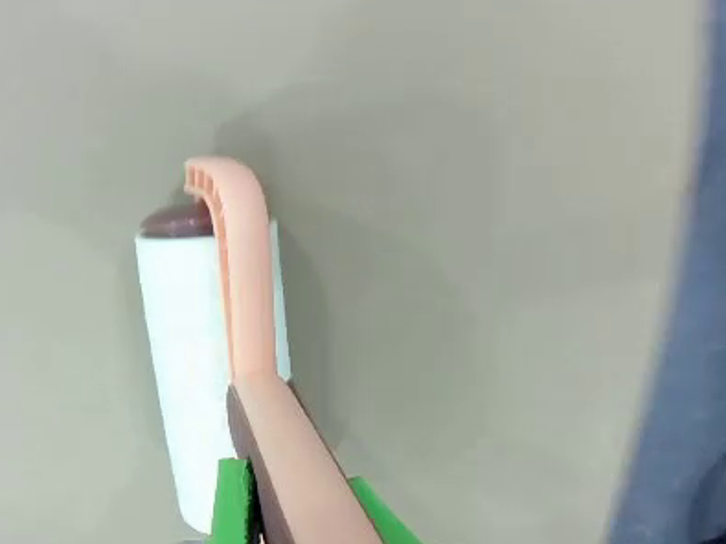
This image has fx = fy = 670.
Relative to the camera, the spot at (401,68) sits at a depth of 0.22 m.
Between the spot at (125,508) and the spot at (703,331), the one lying at greater depth is the spot at (703,331).
The front-to-back separation from the spot at (195,171) back to the spot at (543,146) is 0.04 m.
The z-distance from the camera to the spot at (655,89) is 0.22 m.
